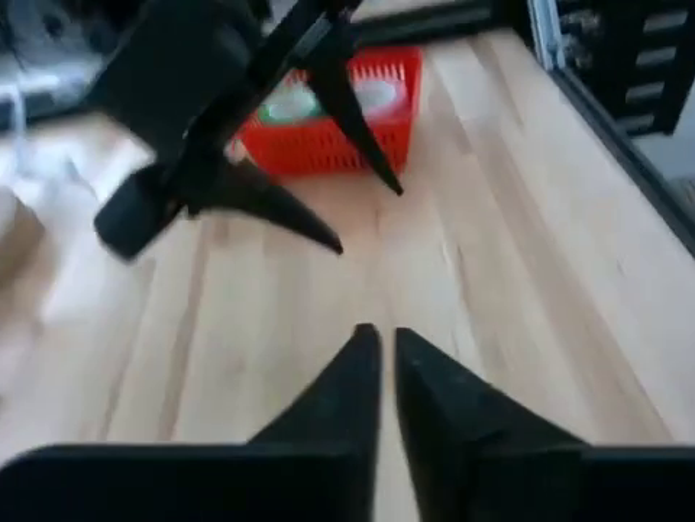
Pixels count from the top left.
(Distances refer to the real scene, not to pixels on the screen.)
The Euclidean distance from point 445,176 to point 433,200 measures 0.034 meters.
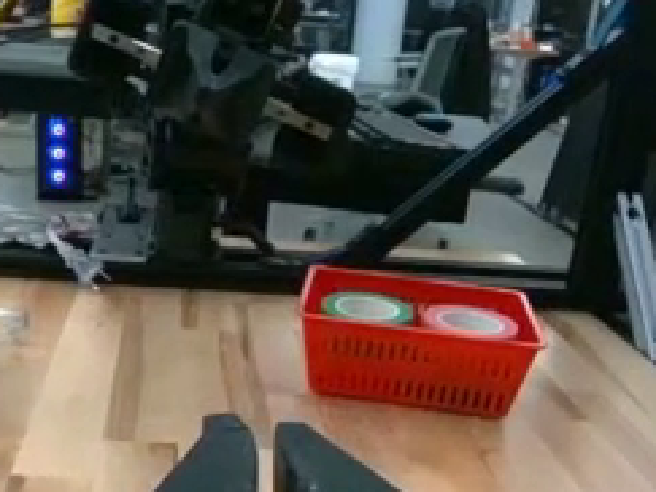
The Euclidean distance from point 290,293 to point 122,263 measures 0.154 meters.
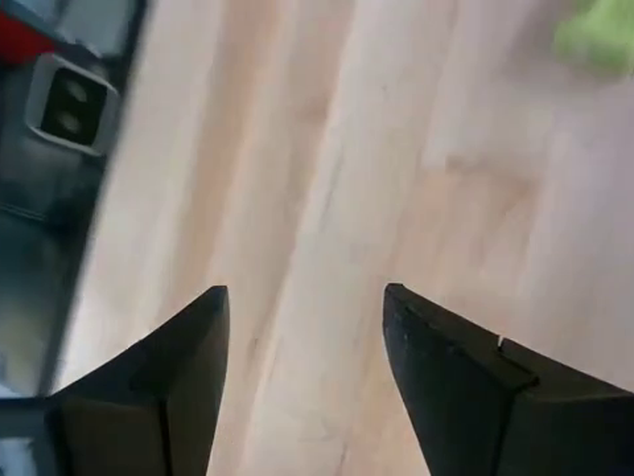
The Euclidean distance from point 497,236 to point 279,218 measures 0.092 meters.
